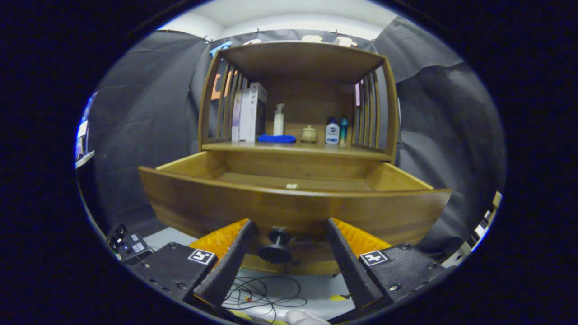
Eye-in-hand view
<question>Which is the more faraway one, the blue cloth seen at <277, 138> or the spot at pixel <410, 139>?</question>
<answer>the spot at pixel <410, 139></answer>
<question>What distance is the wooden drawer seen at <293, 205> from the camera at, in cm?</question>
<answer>about 15 centimeters</answer>
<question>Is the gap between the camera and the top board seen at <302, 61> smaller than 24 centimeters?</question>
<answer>no</answer>
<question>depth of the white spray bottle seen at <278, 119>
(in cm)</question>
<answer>about 64 centimeters</answer>
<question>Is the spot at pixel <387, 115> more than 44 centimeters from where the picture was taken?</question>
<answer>yes</answer>
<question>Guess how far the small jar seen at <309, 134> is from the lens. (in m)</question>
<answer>about 0.63 meters</answer>
